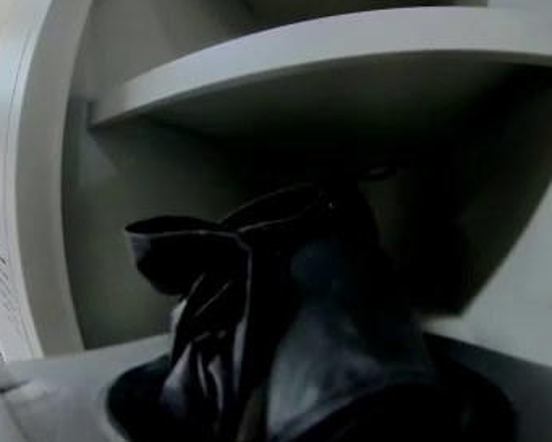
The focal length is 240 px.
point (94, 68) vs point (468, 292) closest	point (94, 68)
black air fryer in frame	No
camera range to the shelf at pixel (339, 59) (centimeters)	8.3
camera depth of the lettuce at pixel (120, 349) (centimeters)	No lettuce visible
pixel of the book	Not in frame
